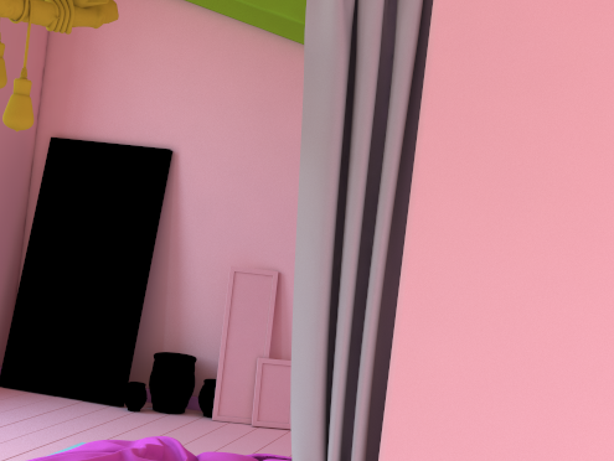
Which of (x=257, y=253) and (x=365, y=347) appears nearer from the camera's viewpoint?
(x=365, y=347)

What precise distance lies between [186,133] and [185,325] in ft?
5.47

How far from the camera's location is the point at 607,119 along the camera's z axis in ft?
9.30

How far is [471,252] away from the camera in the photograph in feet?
9.59

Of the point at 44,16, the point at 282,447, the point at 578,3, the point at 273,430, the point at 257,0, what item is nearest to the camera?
the point at 578,3

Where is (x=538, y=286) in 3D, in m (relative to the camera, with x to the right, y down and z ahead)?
(0.61, 0.15, 2.88)

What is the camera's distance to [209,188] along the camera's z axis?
951 cm

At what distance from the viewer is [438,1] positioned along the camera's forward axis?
2954 mm

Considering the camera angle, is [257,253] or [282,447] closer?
[282,447]

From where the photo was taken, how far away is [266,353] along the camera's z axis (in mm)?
9226

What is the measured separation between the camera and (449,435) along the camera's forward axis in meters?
2.94

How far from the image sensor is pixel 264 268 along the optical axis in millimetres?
9371

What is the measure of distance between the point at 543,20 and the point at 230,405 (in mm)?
6714

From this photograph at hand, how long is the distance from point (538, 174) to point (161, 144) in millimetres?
7033

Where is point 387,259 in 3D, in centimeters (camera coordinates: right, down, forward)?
(24, 8, 320)

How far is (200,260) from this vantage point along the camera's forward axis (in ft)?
31.2

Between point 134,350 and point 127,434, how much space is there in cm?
118

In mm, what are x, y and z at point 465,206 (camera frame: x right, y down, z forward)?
(424, -65, 2930)

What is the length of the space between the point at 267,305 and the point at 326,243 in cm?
622

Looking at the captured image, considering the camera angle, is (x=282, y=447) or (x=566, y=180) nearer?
(x=566, y=180)

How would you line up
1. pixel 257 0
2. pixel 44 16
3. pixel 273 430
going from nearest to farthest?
pixel 44 16, pixel 257 0, pixel 273 430

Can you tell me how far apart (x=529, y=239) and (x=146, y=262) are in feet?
22.3

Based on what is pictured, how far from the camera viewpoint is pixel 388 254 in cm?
320
